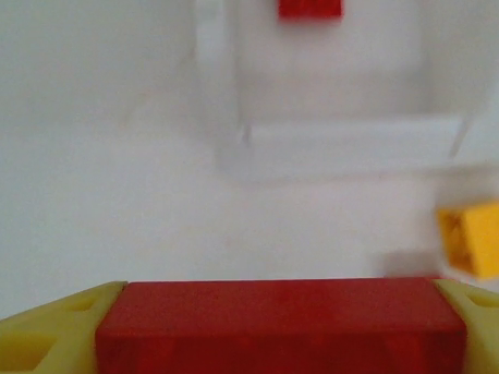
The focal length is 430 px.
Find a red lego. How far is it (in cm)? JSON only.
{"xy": [336, 344], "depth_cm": 6.7}
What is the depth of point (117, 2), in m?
0.224
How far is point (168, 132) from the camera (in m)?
0.219
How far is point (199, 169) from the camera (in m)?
0.218
